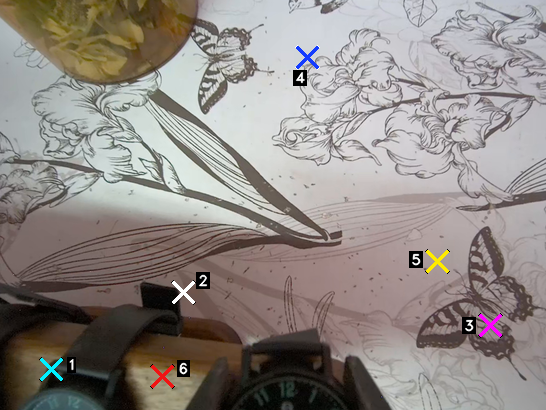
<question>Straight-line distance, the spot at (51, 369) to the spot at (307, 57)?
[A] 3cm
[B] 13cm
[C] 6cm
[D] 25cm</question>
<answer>[D]</answer>
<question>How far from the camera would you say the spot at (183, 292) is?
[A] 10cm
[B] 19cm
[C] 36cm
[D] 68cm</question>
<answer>[B]</answer>
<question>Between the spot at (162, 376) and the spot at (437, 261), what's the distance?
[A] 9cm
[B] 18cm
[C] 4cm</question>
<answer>[B]</answer>
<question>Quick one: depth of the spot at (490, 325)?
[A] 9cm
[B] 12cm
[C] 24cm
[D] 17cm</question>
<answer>[D]</answer>
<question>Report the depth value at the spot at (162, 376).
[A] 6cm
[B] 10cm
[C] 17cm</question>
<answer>[B]</answer>
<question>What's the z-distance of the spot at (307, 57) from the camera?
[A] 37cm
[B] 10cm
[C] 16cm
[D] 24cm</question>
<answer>[D]</answer>
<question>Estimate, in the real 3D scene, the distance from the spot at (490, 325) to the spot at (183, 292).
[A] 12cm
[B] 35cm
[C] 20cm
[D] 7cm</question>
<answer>[C]</answer>
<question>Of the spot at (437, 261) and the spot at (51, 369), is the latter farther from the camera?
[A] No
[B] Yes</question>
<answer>[A]</answer>
